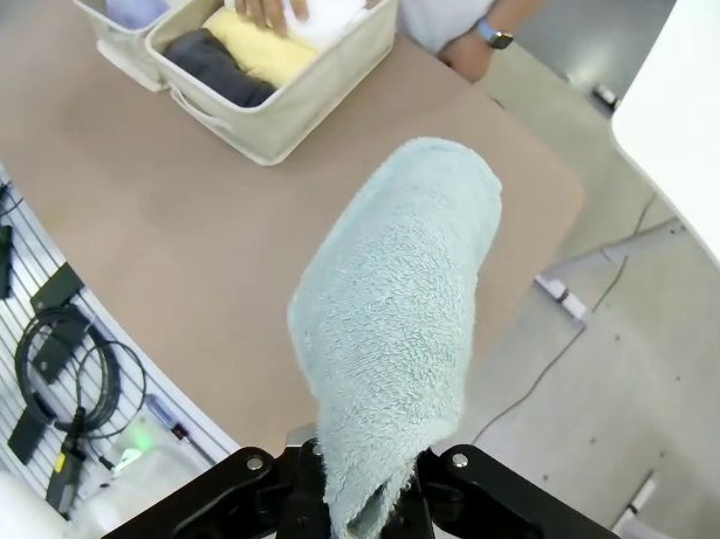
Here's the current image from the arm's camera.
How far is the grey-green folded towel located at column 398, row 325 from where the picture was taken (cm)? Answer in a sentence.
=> In this image, the depth of the grey-green folded towel located at column 398, row 325 is roughly 10.4 cm.
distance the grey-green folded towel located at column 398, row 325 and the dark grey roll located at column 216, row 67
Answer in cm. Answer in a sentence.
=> Between the grey-green folded towel located at column 398, row 325 and the dark grey roll located at column 216, row 67, the distance is 50.1 cm.
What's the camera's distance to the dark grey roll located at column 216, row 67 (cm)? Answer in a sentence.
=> In this image, the depth of the dark grey roll located at column 216, row 67 is roughly 47.9 cm.
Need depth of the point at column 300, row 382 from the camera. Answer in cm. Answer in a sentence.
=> The point at column 300, row 382 lies at roughly 50.4 cm from the camera.
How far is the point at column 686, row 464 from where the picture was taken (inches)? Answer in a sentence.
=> The point at column 686, row 464 lies at roughly 54.6 in from the camera.
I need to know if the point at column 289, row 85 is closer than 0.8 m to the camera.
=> yes
